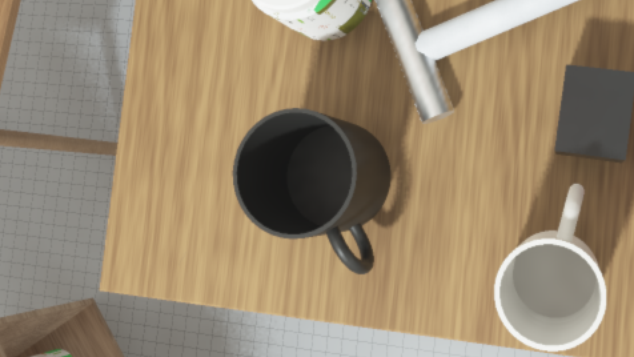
| the mug near column 313, row 180 depth (from camera) | 634mm |
| depth of the surface at column 289, row 153 | 634mm |
| est. distance the mug near column 313, row 180 to the surface at column 510, row 356 | 975mm |
| Distance (the surface at column 566, row 155, the surface at column 289, row 153) | 218mm |
| estimated depth of the surface at column 566, row 155 | 568mm |
